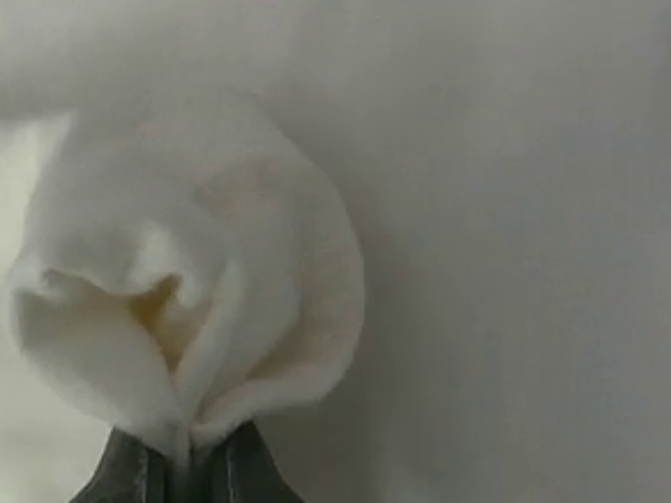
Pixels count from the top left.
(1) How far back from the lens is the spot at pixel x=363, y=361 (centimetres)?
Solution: Depth: 16.2 centimetres.
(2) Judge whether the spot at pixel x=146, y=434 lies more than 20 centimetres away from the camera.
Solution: no
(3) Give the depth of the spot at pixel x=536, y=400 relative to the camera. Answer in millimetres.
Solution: The depth is 161 millimetres.
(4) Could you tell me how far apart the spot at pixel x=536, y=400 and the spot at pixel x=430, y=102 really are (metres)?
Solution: It comes to 0.056 metres.
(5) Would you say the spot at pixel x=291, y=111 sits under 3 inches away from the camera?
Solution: no
